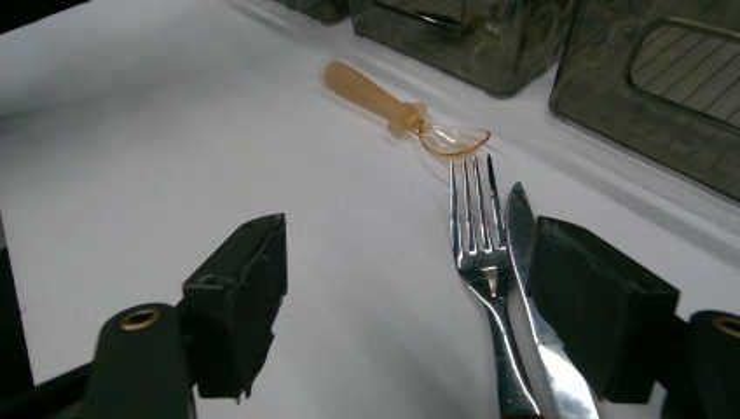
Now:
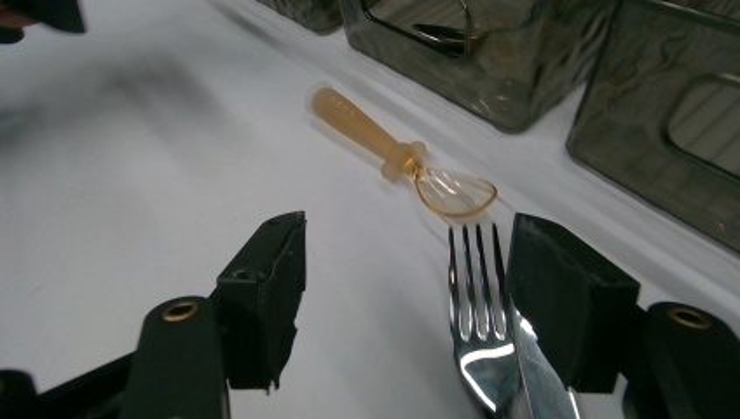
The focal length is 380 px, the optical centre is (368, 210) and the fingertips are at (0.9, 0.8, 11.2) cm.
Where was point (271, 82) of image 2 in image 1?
[283, 63]
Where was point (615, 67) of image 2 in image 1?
[585, 24]
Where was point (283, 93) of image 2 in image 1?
[295, 72]
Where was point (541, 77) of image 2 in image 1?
[526, 45]
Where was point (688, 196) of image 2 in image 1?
[655, 137]
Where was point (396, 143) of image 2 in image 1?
[399, 103]
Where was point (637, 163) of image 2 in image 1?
[611, 115]
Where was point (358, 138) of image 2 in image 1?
[365, 103]
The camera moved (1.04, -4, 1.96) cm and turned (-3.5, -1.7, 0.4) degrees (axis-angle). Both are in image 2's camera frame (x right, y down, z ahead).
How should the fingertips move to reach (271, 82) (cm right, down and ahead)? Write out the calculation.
Match in image 1: (283, 63)
Lens distortion: small
Without the rotation = (283, 63) rotated by (3.5, 1.7, -0.4) degrees = (292, 37)
Parallax in y = 37 − 82 = -45 px
Pixels from centre = 37 − 210 = -173 px
Depth = (focal length × move down − pixels from centre × move ahead) ÷ parallax = (380 × (-4) − (-173) × 1.96) ÷ (-45) = (-1520 − (-339.08)) ÷ (-45) = -1180.92 ÷ (-45) = 26.2 cm
Right of the camera = (x − centre x) × depth ÷ focal length = (271 − 368) × 26.2 ÷ 380 = -6.7 cm
Down from the camera = (y − centre y) × depth ÷ focal length = (82 − 210) × 26.2 ÷ 380 = -8.8 cm
Offset = (right, down, depth) − fingertips = (-6.7, -8.8, 26.2) − (0.9, 0.8, 11.2) = (-7.6, -9.6, 15.0) cm
Between the fingers? no
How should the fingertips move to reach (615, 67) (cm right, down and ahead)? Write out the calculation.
Match in image 1: (585, 24)
Lens distortion: small
Without the rotation = (585, 24) rotated by (3.5, 1.7, -0.4) degrees = (606, -11)
Parallax in y = -11 − 67 = -78 px
Pixels from centre = -11 − 210 = -221 px
Depth = (focal length × move down − pixels from centre × move ahead) ÷ parallax = (380 × (-4) − (-221) × 1.96) ÷ (-78) = (-1520 − (-433.16)) ÷ (-78) = -1086.84 ÷ (-78) = 13.9 cm
Right of the camera ≈ 9.1 cm
Down from the camera ≈ -5.4 cm
Offset = (right, down, depth) − fingertips = (9.1, -5.4, 13.9) − (0.9, 0.8, 11.2) = (8.2, -6.2, 2.7) cm
Between the fingers? no
